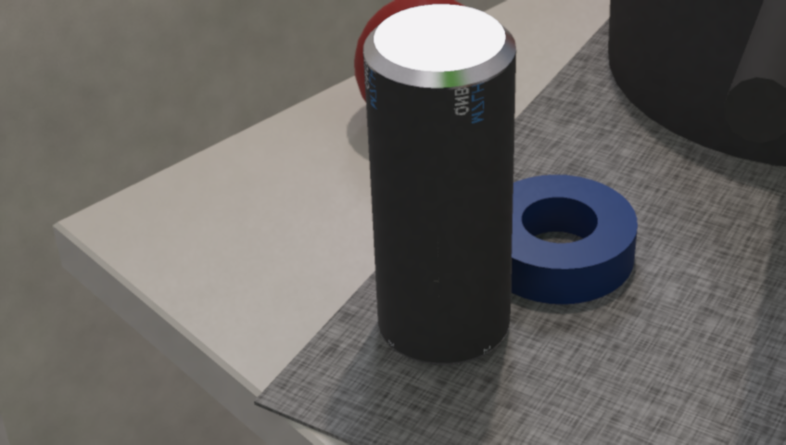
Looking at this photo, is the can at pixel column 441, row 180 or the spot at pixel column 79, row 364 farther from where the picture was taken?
the spot at pixel column 79, row 364

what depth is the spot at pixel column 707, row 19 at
62.0 cm

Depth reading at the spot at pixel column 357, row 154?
66.7 cm

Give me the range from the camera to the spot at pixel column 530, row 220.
60.2 cm

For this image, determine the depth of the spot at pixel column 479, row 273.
51.8 cm

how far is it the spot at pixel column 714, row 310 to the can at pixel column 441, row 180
14.7 cm

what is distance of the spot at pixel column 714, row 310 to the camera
56.8 cm

